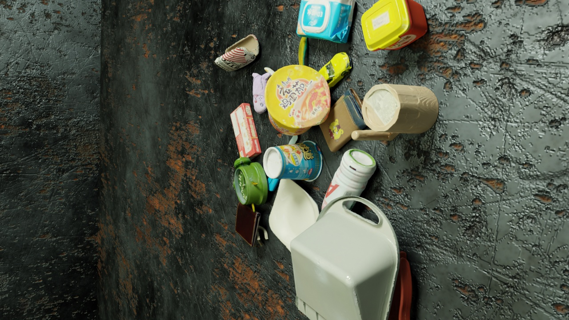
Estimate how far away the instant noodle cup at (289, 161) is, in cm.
92.7
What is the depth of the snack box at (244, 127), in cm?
115.4
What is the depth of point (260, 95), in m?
1.049
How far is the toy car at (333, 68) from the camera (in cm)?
86.6
